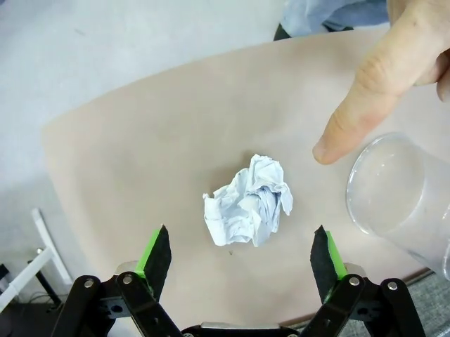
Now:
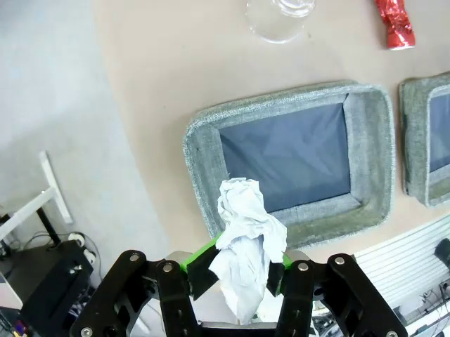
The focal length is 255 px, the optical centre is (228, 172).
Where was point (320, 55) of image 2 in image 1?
[430, 238]
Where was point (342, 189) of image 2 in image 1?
out of view
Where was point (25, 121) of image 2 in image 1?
[15, 173]
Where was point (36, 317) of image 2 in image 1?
out of view
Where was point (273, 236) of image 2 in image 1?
moved
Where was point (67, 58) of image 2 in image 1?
[57, 107]
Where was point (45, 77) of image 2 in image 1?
[34, 127]
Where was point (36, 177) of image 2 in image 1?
[31, 235]
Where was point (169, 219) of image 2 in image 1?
out of view
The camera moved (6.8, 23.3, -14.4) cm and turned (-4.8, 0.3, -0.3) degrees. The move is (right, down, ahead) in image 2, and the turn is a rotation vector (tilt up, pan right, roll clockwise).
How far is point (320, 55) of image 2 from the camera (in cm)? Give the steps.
In image 1: (430, 238)
Lens distortion: too large to triangulate
Estimated depth ≈ 34.9 cm
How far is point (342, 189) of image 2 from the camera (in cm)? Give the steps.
In image 1: out of view, so can't triangulate
Estimated depth ≈ 41.8 cm
